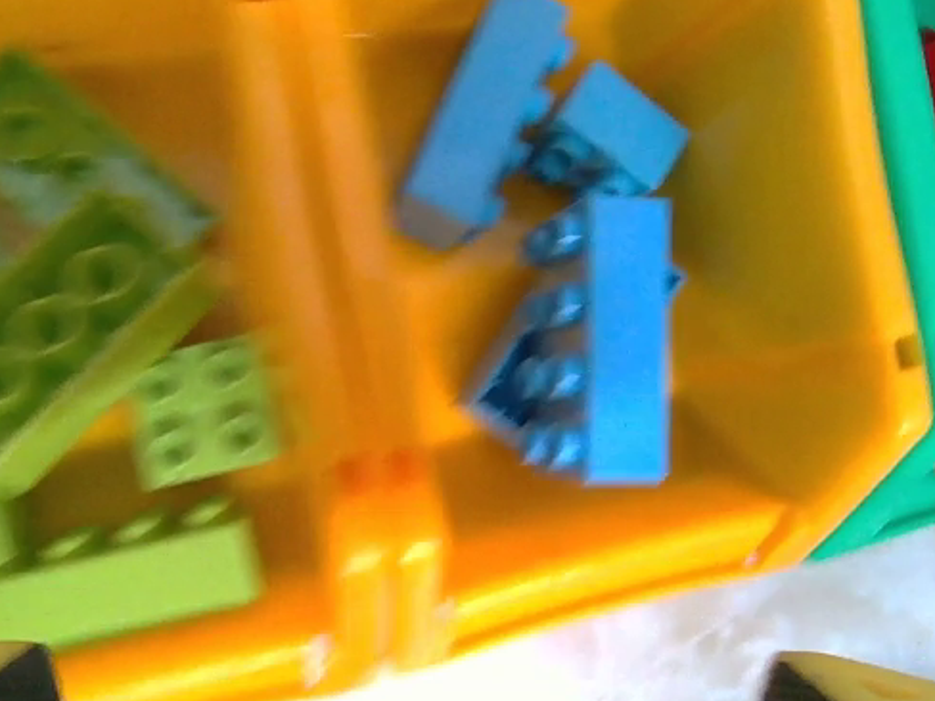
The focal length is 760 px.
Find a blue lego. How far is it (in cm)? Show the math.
Pixel: (474, 150)
Edges: (444, 98), (521, 133)
Apparent size = √((521 − 444)² + (133 − 98)²) = 85 px
Physical size ≈ 2.1 cm
Depth = focal length × physical size ÷ apparent size = 760 × 2.1 ÷ 85 = 18.8 cm
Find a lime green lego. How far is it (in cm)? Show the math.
Pixel: (22, 131)
Edges: (35, 221), (113, 127)
Apparent size = √((113 − 35)² + (221 − 127)²) = 122 px
Physical size ≈ 3.0 cm
Depth = focal length × physical size ÷ apparent size = 760 × 3.0 ÷ 122 = 18.7 cm
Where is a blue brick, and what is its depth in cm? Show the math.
Pixel: (596, 389)
Edges: (590, 483), (598, 194)
Apparent size = √((598 − 590)² + (483 − 194)²) = 289 px
Physical size ≈ 6.4 cm
Depth = focal length × physical size ÷ apparent size = 760 × 6.4 ÷ 289 = 16.8 cm
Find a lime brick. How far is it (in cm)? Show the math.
Pixel: (205, 422)
Edges: (185, 349), (213, 473)
Apparent size = √((213 − 185)² + (473 − 349)²) = 127 px
Physical size ≈ 3.0 cm
Depth = focal length × physical size ÷ apparent size = 760 × 3.0 ÷ 127 = 18.0 cm
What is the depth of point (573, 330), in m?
0.171
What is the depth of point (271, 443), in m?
0.183
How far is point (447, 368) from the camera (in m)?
0.216
